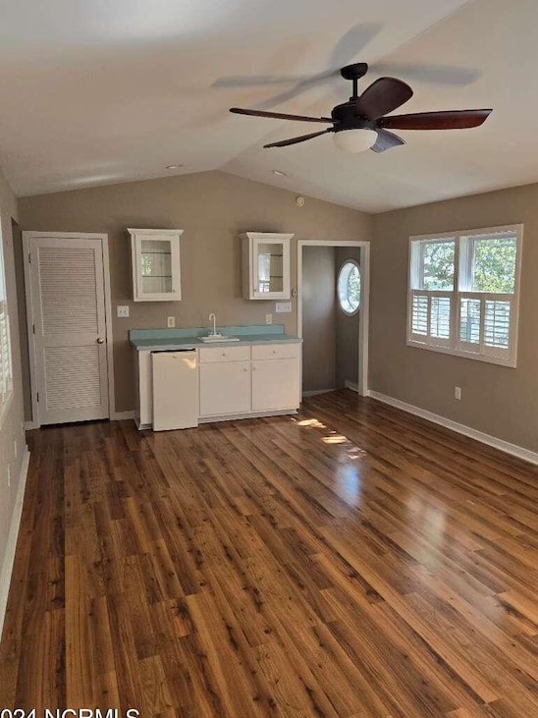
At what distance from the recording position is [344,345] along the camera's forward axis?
7991mm

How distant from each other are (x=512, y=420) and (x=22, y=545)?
13.2 ft

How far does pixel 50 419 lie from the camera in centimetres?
578

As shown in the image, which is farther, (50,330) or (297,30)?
(50,330)

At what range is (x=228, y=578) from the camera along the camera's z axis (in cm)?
294

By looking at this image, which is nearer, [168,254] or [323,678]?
[323,678]

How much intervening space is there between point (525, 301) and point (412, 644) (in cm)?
319

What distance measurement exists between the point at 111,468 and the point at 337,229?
396 cm

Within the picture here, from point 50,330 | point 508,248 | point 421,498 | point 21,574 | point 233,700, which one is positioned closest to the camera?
point 233,700

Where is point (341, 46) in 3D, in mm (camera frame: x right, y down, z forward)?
(352, -1522, 2539)

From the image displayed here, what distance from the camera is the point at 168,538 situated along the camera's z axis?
133 inches

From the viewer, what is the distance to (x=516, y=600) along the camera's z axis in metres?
2.70

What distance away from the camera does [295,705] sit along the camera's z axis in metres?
2.08

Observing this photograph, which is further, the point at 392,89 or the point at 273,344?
the point at 273,344

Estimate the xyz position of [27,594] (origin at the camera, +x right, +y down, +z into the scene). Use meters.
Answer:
(-1.23, 1.20, 2.81)

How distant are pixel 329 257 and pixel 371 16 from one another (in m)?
5.79

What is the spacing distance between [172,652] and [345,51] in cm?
293

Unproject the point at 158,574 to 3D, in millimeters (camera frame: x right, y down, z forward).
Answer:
(-601, 1170, 2987)

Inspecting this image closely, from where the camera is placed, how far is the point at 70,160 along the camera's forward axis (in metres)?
3.99

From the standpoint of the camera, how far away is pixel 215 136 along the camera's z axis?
412 centimetres

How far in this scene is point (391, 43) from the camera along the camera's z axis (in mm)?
2554

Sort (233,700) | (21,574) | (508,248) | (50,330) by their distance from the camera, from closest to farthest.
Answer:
(233,700), (21,574), (508,248), (50,330)

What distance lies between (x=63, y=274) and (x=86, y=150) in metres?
2.10
